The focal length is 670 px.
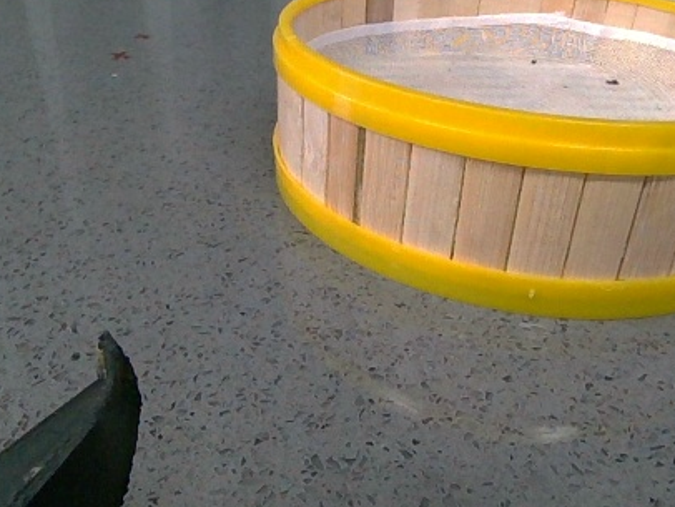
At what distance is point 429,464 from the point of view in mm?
168

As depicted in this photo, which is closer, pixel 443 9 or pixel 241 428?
pixel 241 428

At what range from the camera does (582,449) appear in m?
0.172

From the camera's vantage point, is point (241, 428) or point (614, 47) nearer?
point (241, 428)

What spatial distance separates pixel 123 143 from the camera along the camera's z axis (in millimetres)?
328

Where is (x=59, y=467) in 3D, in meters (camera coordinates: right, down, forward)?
(-0.032, 0.024, 0.076)

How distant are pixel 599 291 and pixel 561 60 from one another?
0.655 ft

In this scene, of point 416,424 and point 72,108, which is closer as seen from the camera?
point 416,424

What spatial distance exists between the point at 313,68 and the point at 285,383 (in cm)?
10.7

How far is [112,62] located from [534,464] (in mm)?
377

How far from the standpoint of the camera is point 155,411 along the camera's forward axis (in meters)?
0.181

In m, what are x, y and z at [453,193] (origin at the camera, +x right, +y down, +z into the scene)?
(0.036, -0.019, 0.209)

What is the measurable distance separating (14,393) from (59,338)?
24mm

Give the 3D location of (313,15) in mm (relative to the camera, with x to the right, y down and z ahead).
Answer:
(-11, -111, 309)

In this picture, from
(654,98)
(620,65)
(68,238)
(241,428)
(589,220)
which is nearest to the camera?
(241,428)

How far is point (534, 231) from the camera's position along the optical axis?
206 millimetres

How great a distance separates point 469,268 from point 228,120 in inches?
7.44

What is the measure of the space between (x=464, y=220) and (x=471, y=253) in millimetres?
12

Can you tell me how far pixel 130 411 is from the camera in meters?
0.096

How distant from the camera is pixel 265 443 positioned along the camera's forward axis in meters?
0.173

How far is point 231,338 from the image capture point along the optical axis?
0.207 meters

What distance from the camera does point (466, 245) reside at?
0.216m

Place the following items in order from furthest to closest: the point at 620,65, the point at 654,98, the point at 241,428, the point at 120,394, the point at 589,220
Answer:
the point at 620,65, the point at 654,98, the point at 589,220, the point at 241,428, the point at 120,394
